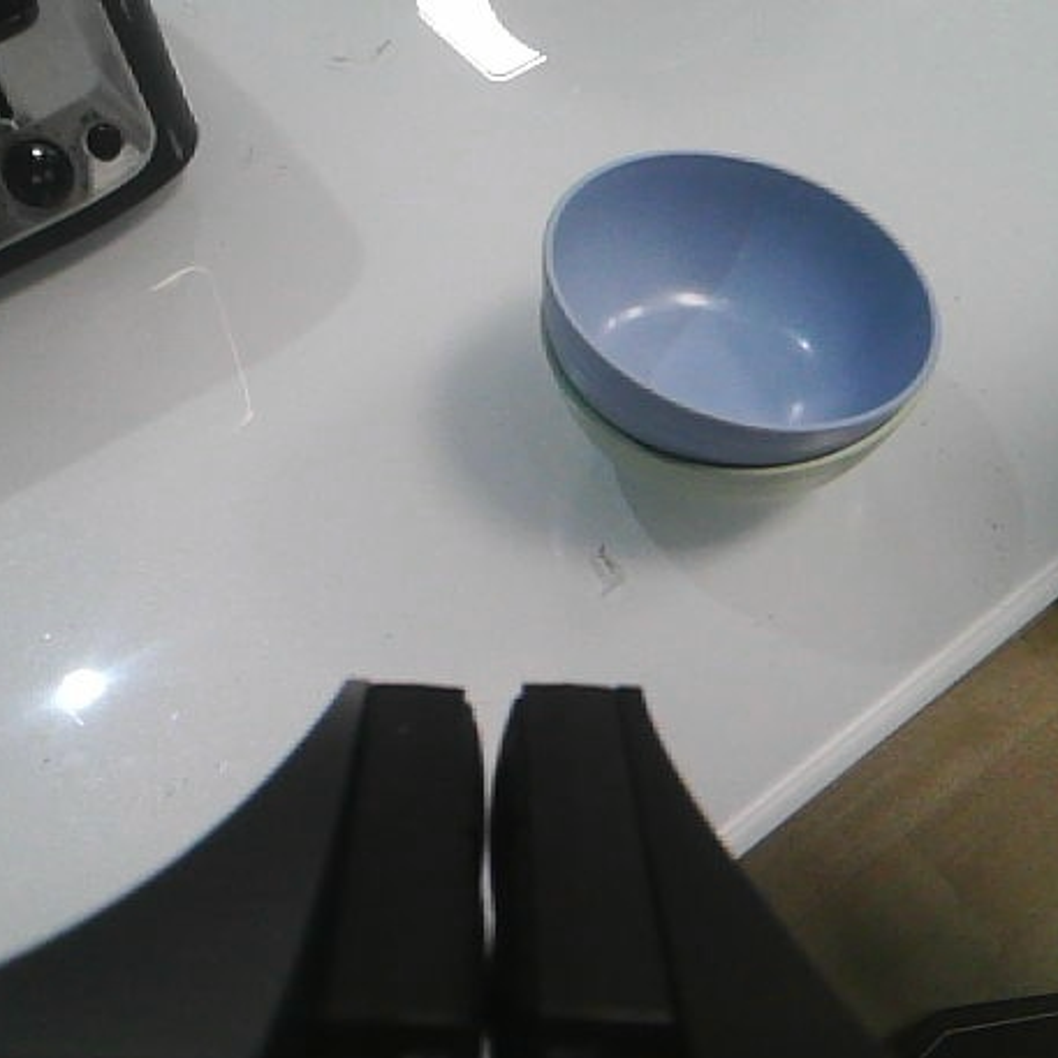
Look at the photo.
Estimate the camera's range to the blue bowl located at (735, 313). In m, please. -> 0.433 m
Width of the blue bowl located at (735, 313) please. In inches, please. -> 5.2 in
